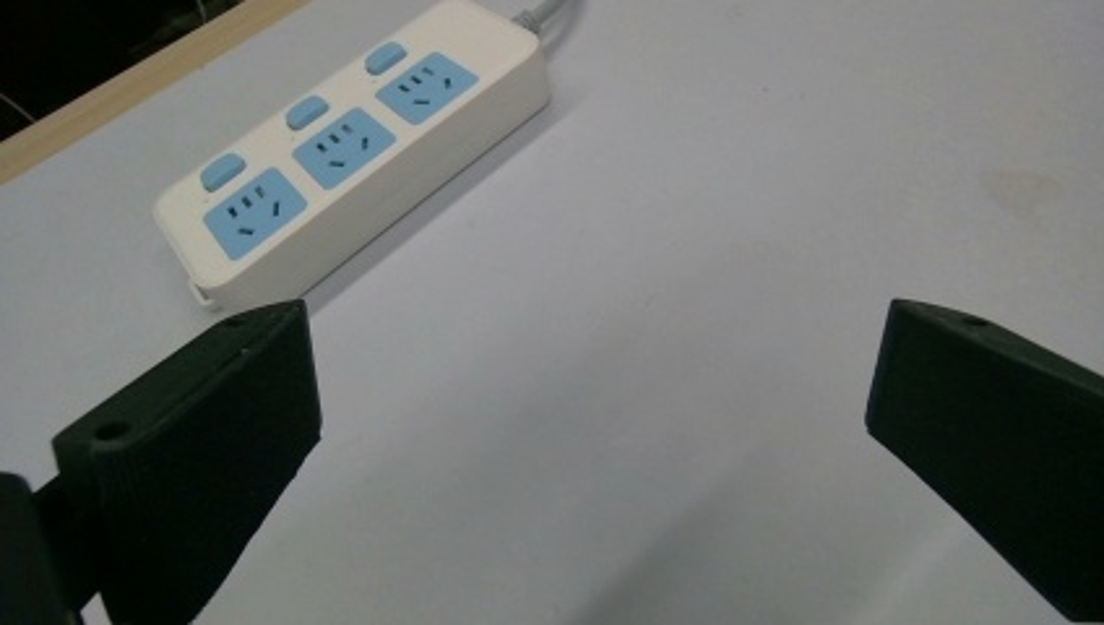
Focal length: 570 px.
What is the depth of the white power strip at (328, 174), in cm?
22.3
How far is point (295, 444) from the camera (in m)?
0.084
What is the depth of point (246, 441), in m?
0.073
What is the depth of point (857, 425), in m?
0.162
